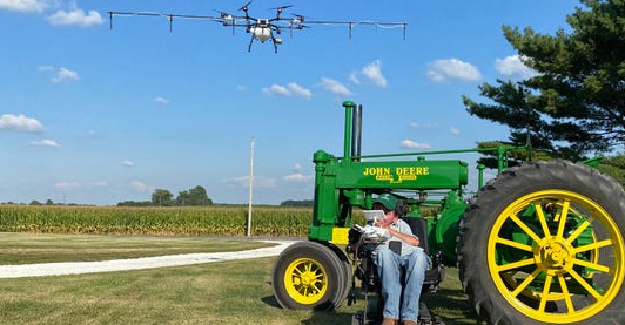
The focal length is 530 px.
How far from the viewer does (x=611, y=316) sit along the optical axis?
4.20 meters

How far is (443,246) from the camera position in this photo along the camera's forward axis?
232 inches

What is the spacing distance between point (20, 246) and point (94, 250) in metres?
3.15

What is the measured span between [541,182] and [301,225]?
30344mm

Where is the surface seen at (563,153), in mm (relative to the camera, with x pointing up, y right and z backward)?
(343, 9054, -18422)

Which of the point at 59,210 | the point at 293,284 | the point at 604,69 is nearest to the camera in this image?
the point at 293,284

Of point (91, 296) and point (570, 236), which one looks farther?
point (91, 296)

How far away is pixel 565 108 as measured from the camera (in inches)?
714

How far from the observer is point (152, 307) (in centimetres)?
633

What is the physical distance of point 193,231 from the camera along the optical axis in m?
35.4

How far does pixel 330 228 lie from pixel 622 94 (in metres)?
15.2

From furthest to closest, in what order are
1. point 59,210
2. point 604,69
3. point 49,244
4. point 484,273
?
point 59,210 → point 49,244 → point 604,69 → point 484,273

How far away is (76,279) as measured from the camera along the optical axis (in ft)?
29.6

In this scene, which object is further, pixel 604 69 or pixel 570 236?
pixel 604 69

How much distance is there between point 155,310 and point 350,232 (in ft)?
9.78

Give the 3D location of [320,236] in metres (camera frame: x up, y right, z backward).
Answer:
(-0.93, 0.10, -6.55)

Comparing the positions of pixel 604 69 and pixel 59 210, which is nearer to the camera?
pixel 604 69

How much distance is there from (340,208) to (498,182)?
2.39 metres

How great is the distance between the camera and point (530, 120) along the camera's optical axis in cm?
1949

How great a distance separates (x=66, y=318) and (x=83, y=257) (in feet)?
30.7

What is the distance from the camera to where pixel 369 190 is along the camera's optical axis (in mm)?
6542

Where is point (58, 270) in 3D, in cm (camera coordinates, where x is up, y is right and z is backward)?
(-217, -506, -1084)

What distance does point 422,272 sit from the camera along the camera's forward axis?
3.82m
